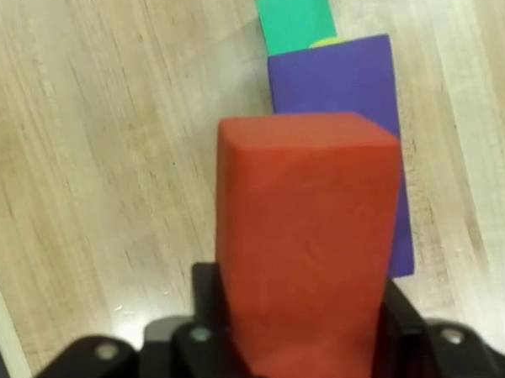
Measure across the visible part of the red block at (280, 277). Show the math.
Physical size: about 3.7 cm
Endpoints: (221, 276), (386, 279)
Size in the image = sqrt((386 - 221)^2 + (279 - 276)^2) = 165 px
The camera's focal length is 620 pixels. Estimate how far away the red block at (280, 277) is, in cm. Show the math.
Depth = focal length * physical size / size in the image = 620 * 3.7 / 165 = 13.9 cm
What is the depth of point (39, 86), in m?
0.440
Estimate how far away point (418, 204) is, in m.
0.414
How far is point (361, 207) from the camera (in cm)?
13.0
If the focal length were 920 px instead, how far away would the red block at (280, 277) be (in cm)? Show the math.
Depth = focal length * physical size / size in the image = 920 * 3.7 / 165 = 20.6 cm
